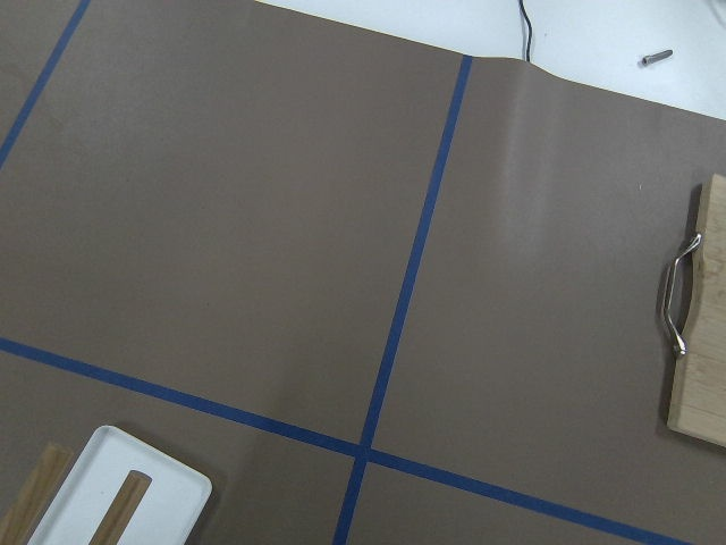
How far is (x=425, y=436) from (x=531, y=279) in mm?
167

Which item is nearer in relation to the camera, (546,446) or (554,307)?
(546,446)

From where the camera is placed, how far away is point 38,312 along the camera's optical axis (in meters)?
0.457

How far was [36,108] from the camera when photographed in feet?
1.679

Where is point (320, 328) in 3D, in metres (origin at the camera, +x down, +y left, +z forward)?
(0.046, 0.037, 0.458)

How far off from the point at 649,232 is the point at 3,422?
58.7 cm

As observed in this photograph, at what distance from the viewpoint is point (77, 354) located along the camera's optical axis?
1.469 feet

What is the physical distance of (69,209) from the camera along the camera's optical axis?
0.483m

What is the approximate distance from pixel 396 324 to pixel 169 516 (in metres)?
0.237

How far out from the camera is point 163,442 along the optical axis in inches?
16.92

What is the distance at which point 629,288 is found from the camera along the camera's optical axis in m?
0.474

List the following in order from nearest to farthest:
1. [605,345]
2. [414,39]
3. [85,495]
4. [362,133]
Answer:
[85,495], [605,345], [362,133], [414,39]

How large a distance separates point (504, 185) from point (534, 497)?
10.82 inches

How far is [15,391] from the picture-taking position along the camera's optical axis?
17.25 inches

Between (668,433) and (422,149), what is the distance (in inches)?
12.95

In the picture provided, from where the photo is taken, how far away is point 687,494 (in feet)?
1.399

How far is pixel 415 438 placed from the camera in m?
0.435

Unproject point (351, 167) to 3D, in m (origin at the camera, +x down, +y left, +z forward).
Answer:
(-0.103, 0.012, 0.502)

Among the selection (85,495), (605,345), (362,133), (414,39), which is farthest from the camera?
(414,39)

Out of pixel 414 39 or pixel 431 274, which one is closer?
pixel 431 274

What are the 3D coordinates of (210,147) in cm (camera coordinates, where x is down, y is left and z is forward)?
(-12.3, 14.6, 50.4)

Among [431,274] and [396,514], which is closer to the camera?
[396,514]

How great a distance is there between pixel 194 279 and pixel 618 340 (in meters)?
0.376
